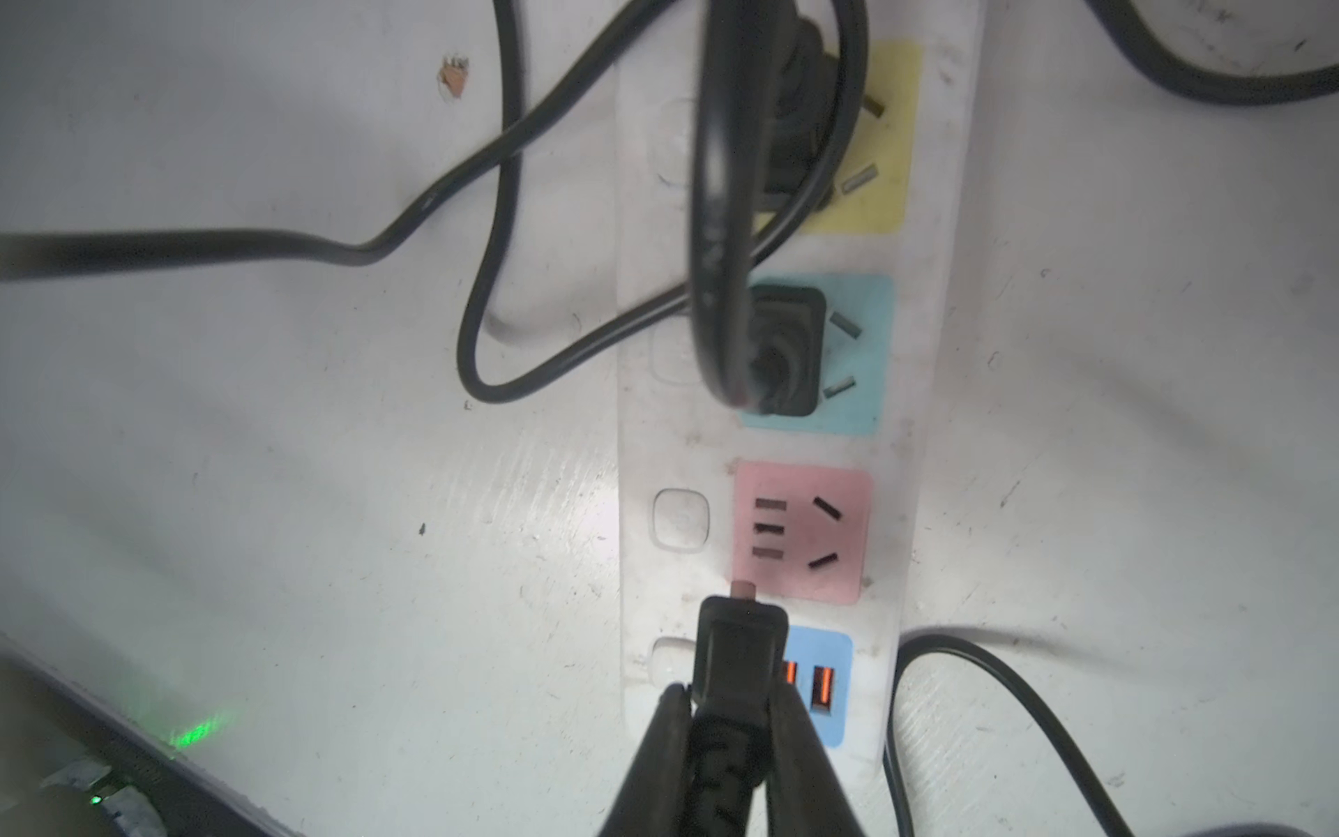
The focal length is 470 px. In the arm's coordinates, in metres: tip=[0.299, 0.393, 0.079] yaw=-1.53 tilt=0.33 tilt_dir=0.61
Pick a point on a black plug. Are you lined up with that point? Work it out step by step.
Black plug: pixel (738, 644)
Going straight down, the gripper lands at: (716, 703)
Gap right in the image ≈ 0.004 m
Gap up in the image ≈ 0.012 m
Image right, in the arm's axes = (cos(yaw), sin(yaw)) = (cos(-1.53), sin(-1.53)) = (0.041, -0.999)
Image up, in the arm's axes = (-sin(yaw), cos(yaw)) = (0.999, 0.041)
Move = gap right × image right + gap up × image up = 0.004 × (0.041, -0.999) + 0.012 × (0.999, 0.041) = (0.012, -0.004) m
New position = tip + move = (0.299, 0.393) + (0.012, -0.004) = (0.311, 0.389) m
Length of the move = √(0.012² + (-0.004)²) = 0.013 m
Lined up (within 0.02 m)? 0.013 < 0.02, so yes
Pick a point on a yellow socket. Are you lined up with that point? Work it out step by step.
Yellow socket: pixel (890, 154)
Going straight down, the gripper lands at: (716, 703)
Gap right in the image ≈ 0.032 m
Gap up in the image ≈ 0.105 m
Image right, in the arm's axes = (cos(yaw), sin(yaw)) = (cos(-1.53), sin(-1.53)) = (0.041, -0.999)
Image up, in the arm's axes = (-sin(yaw), cos(yaw)) = (0.999, 0.041)
Move = gap right × image right + gap up × image up = 0.032 × (0.041, -0.999) + 0.105 × (0.999, 0.041) = (0.106, -0.028) m
New position = tip + move = (0.299, 0.393) + (0.106, -0.028) = (0.405, 0.365) m
Length of the move = √(0.106² + (-0.028)²) = 0.110 m
Lined up (within 0.02 m)? 0.110 ≥ 0.02, so no
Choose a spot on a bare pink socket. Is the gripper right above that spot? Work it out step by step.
Bare pink socket: pixel (800, 532)
Going straight down, the gripper lands at: (716, 703)
Gap right in the image ≈ 0.017 m
Gap up in the image ≈ 0.021 m
Image right, in the arm's axes = (cos(yaw), sin(yaw)) = (cos(-1.53), sin(-1.53)) = (0.041, -0.999)
Image up, in the arm's axes = (-sin(yaw), cos(yaw)) = (0.999, 0.041)
Move = gap right × image right + gap up × image up = 0.017 × (0.041, -0.999) + 0.021 × (0.999, 0.041) = (0.022, -0.016) m
New position = tip + move = (0.299, 0.393) + (0.022, -0.016) = (0.321, 0.377) m
Length of the move = √(0.022² + (-0.016)²) = 0.027 m
Lined up (within 0.02 m)? 0.027 ≥ 0.02, so no
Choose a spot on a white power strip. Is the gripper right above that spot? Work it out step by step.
White power strip: pixel (936, 304)
Going straight down, the gripper lands at: (716, 703)
Gap right in the image ≈ 0.044 m
Gap up in the image ≈ 0.075 m
Image right, in the arm's axes = (cos(yaw), sin(yaw)) = (cos(-1.53), sin(-1.53)) = (0.041, -0.999)
Image up, in the arm's axes = (-sin(yaw), cos(yaw)) = (0.999, 0.041)
Move = gap right × image right + gap up × image up = 0.044 × (0.041, -0.999) + 0.075 × (0.999, 0.041) = (0.077, -0.041) m
New position = tip + move = (0.299, 0.393) + (0.077, -0.041) = (0.376, 0.352) m
Length of the move = √(0.077² + (-0.041)²) = 0.087 m
Lined up (within 0.02 m)? 0.087 ≥ 0.02, so no
